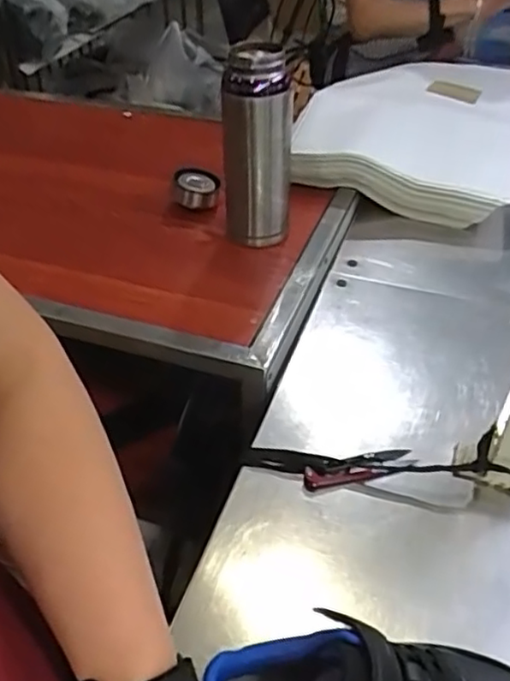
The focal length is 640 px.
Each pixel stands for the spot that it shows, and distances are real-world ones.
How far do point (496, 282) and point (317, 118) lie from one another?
463mm

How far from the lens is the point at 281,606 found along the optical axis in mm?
486

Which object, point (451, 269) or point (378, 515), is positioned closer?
point (378, 515)

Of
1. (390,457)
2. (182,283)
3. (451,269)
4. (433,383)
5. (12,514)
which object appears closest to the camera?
(12,514)

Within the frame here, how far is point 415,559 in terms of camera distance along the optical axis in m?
0.507

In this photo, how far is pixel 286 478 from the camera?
558 mm

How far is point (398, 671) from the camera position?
36.2 cm

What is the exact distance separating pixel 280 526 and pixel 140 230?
0.466m

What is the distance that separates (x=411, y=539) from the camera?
52.1cm

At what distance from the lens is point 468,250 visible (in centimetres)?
85.6

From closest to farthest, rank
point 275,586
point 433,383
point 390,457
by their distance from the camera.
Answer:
point 275,586
point 390,457
point 433,383

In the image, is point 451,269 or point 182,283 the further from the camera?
point 451,269

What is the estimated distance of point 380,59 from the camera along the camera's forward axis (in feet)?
4.060

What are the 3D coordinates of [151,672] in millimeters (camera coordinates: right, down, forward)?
(-48, 153, 289)

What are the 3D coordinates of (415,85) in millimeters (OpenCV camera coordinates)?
(267, -426, 1090)

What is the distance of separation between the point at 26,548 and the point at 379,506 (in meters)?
0.327

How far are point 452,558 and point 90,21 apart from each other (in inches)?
90.63

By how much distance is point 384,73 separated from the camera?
113.2cm

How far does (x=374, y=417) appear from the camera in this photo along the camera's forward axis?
2.241 feet

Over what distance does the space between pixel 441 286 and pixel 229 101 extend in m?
0.333

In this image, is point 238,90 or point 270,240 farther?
point 270,240

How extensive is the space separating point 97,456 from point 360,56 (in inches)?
51.15

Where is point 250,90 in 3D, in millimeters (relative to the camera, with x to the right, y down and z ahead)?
(-5, -269, 695)
